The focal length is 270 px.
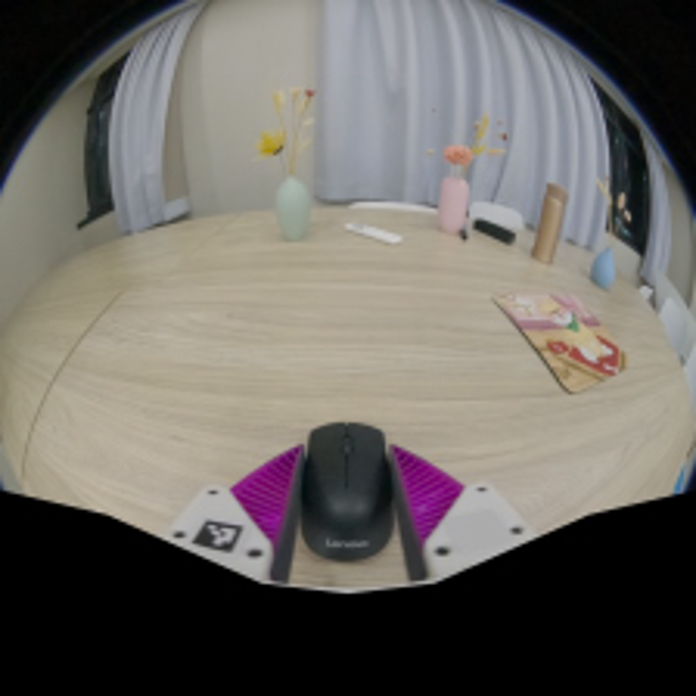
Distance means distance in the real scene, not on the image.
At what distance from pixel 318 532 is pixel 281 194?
0.530m

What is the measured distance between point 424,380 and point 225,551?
0.749 feet

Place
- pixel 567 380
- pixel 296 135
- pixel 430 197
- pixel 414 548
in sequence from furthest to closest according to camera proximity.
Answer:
pixel 430 197 → pixel 296 135 → pixel 567 380 → pixel 414 548

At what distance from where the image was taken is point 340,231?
576 mm

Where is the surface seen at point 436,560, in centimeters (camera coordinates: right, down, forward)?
(2.6, 6.3, 5.7)

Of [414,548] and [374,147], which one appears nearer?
[414,548]

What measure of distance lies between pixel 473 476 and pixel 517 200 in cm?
140.6

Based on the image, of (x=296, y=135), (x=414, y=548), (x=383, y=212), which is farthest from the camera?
(x=296, y=135)

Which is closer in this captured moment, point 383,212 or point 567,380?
point 567,380

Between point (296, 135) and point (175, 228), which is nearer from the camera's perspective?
point (175, 228)

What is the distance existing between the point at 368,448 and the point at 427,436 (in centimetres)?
7.9

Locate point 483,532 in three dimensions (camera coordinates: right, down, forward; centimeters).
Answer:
(4.5, 6.2, 6.6)

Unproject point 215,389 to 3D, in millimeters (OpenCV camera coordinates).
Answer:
(-129, 42, 241)

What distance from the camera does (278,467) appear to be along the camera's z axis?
126 mm

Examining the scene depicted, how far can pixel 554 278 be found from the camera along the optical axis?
470mm

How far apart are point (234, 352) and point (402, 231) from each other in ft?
1.582

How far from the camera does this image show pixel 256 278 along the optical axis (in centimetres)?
40.8

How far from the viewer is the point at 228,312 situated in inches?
13.29

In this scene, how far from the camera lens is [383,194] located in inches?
42.06

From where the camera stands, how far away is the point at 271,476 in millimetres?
116

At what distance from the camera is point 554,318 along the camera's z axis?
0.342 m

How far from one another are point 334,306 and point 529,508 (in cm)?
31.4

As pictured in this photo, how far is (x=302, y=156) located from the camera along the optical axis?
96.5 cm
